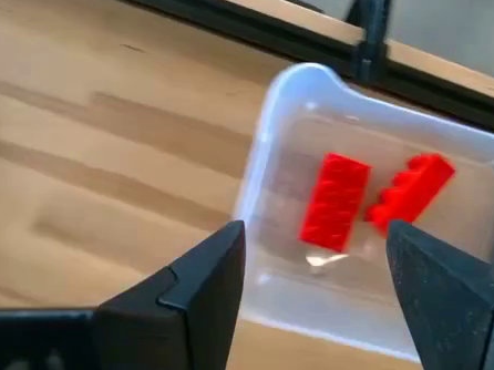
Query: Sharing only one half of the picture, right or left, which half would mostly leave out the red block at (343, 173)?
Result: left
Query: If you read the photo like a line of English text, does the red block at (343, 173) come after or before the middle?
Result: after
